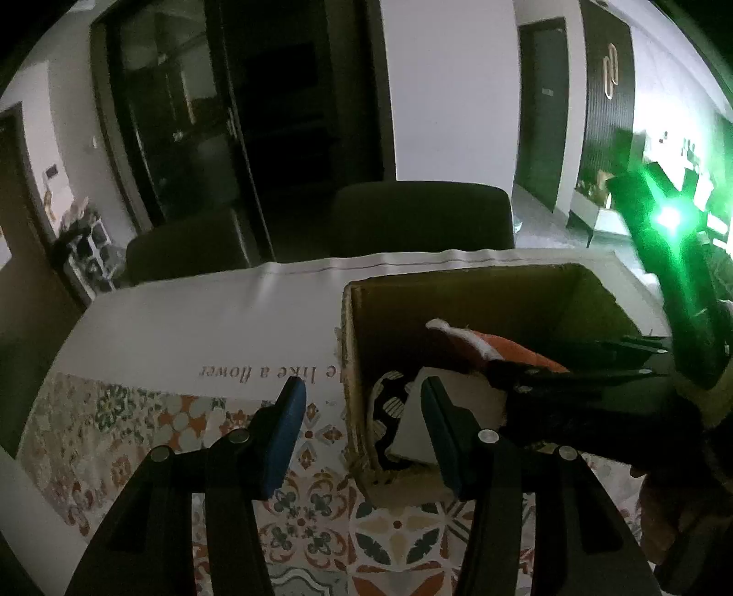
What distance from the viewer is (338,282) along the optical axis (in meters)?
0.476

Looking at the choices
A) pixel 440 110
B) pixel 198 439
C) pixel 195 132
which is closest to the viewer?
pixel 198 439

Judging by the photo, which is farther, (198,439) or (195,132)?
(195,132)

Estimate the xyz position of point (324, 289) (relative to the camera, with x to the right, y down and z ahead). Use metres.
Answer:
(-0.065, -0.037, 0.466)

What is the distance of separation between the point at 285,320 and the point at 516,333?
1.056 feet

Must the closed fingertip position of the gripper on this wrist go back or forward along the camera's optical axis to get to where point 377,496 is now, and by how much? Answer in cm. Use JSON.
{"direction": "forward", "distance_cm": 2.7}

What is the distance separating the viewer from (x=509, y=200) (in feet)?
1.603

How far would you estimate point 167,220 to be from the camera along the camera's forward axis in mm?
1407

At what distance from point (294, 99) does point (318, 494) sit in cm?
146.0

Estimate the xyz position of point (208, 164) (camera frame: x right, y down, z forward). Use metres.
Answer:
(-0.835, -0.793, 1.202)

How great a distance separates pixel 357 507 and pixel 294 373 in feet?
0.606

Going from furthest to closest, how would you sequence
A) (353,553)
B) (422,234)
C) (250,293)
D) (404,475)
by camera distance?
(422,234) > (250,293) > (353,553) > (404,475)

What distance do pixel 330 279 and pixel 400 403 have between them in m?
0.308

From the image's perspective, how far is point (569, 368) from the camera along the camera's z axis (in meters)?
0.163

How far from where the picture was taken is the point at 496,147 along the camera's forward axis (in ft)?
3.463

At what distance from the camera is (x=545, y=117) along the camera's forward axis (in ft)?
6.502

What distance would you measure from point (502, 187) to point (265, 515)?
1514 mm

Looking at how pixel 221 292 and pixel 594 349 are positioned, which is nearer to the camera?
pixel 594 349

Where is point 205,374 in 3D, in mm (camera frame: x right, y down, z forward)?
(-230, 91, 357)

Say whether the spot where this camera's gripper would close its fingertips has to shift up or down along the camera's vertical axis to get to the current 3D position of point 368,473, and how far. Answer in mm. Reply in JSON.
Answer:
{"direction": "down", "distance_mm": 42}

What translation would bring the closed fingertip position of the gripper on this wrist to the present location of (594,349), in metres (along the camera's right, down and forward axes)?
(0.155, -0.010, 0.010)

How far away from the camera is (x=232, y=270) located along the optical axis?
548 millimetres

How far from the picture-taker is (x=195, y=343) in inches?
15.92

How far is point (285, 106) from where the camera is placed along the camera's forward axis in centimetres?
105.0

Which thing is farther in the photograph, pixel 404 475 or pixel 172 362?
pixel 172 362

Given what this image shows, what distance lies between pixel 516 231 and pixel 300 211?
133.1cm

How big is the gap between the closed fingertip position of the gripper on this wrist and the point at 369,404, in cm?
10.2
